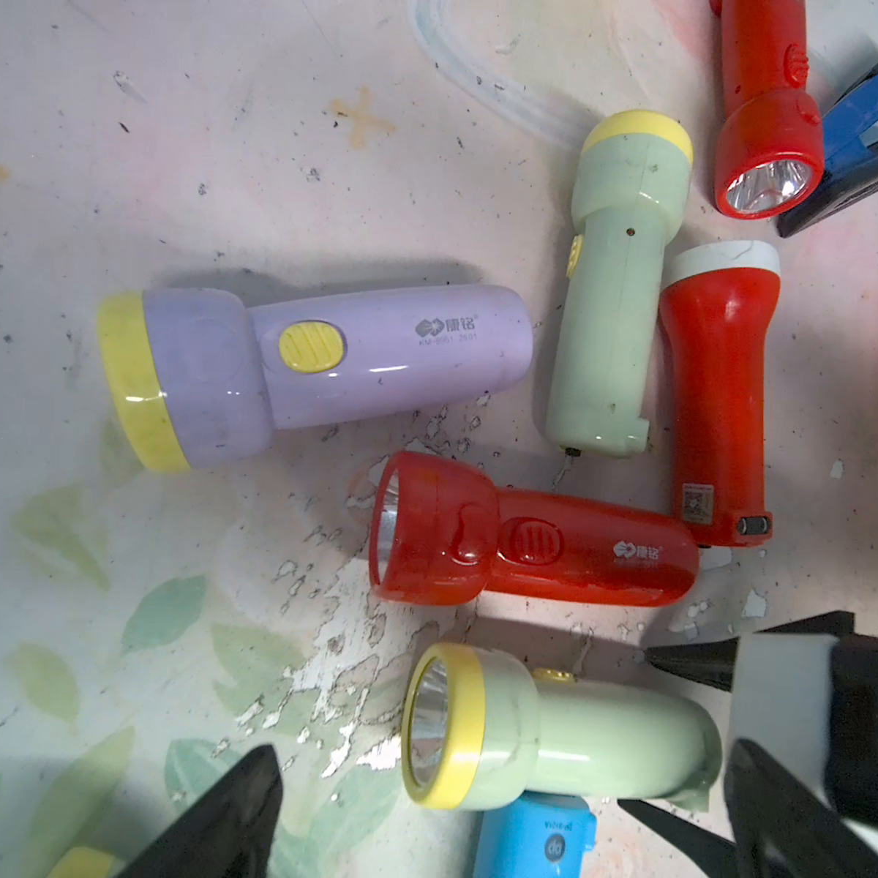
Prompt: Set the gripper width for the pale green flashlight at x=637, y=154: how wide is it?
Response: Looks like 3.6 cm.

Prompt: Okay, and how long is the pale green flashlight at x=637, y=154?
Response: 12.2 cm or so.

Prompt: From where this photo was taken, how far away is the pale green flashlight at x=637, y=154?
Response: The camera is 18.4 cm from the pale green flashlight at x=637, y=154.

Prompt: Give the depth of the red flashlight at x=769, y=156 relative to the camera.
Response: Around 21.9 cm.

